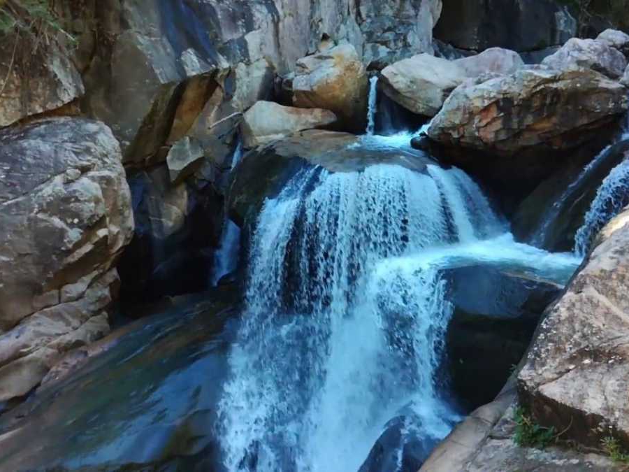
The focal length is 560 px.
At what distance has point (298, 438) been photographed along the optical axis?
5.32 m

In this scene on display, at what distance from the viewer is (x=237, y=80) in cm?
972

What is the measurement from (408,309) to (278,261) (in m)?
2.10

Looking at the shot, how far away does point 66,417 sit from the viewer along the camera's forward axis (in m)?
5.17

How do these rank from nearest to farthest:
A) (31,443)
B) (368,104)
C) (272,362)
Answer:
(31,443) < (272,362) < (368,104)

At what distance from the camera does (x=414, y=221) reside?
23.4 ft

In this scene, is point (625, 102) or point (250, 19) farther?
point (250, 19)

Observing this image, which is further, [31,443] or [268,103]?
[268,103]

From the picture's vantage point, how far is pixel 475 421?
3.77 m

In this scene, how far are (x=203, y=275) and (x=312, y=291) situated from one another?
9.15ft

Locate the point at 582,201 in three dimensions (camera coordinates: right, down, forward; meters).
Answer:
(3.21, -0.41, 6.60)

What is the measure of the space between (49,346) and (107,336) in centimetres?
63

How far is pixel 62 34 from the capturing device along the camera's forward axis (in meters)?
7.12

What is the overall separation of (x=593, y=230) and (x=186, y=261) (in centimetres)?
588

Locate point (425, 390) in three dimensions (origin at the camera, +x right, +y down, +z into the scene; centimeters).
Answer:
(110, 153, 549)

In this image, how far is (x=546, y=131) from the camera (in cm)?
721

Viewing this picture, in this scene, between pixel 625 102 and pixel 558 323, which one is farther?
pixel 625 102

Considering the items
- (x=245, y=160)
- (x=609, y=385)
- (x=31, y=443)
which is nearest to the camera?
(x=609, y=385)

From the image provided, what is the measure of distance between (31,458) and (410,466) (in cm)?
309

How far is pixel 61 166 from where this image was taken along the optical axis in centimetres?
630

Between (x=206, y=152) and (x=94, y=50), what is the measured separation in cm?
222

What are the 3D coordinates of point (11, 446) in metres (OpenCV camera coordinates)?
(-2.59, 1.80, 4.82)

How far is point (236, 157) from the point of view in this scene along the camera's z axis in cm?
943
